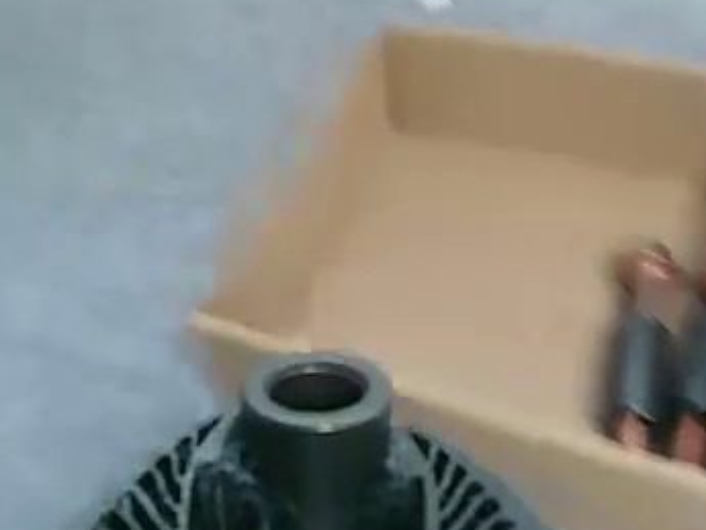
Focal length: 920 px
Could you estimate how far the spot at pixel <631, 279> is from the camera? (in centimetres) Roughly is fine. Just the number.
30
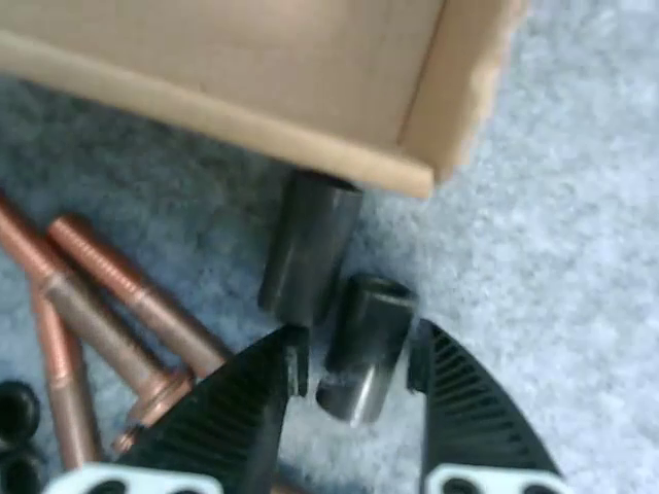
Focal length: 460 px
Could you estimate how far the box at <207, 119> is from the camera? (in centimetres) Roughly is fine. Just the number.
6
